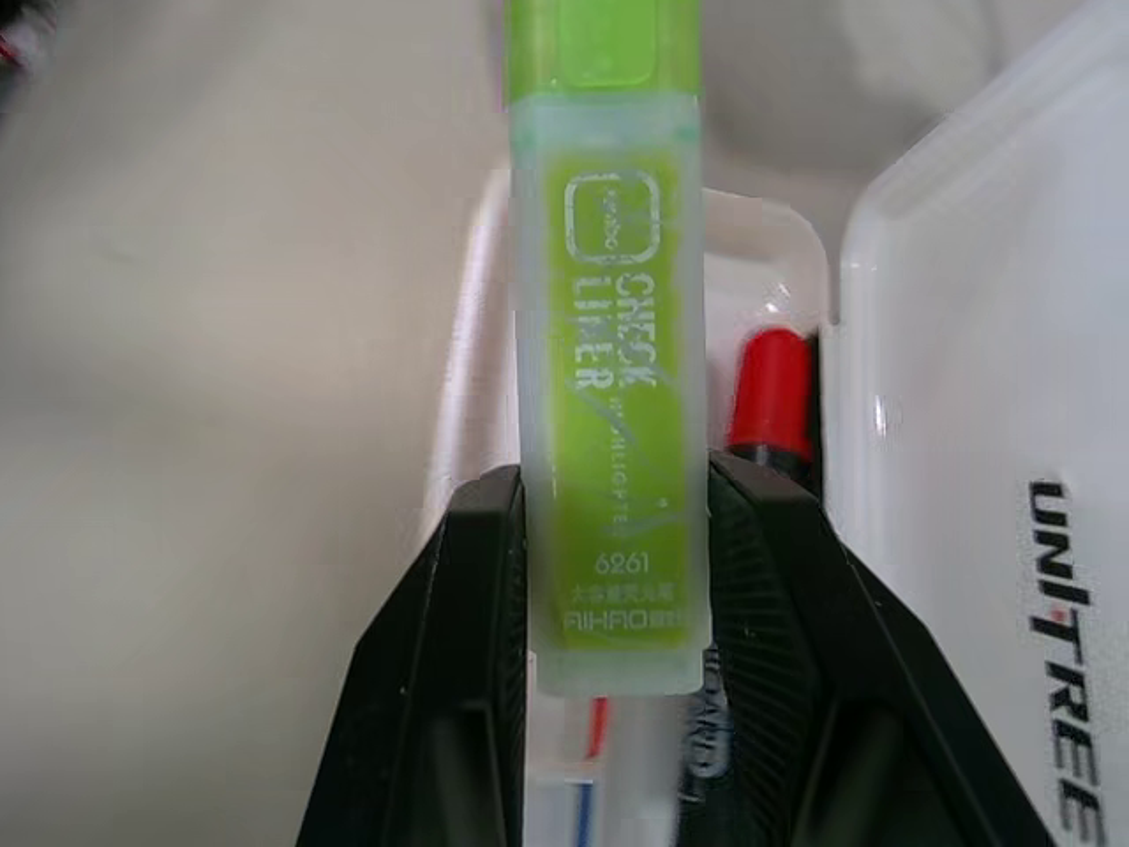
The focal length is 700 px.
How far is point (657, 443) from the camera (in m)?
0.085
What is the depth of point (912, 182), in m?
0.167
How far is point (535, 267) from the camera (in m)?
0.084
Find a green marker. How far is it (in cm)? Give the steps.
Pixel: (605, 122)
Opposite edges: (520, 348), (703, 344)
Apparent span = √((703 − 520)² + (348 − 344)²) = 183 px
Real span ≈ 2.2 cm
Distance = focal length × real span ÷ apparent span = 700 × 2.2 ÷ 183 = 8.4 cm
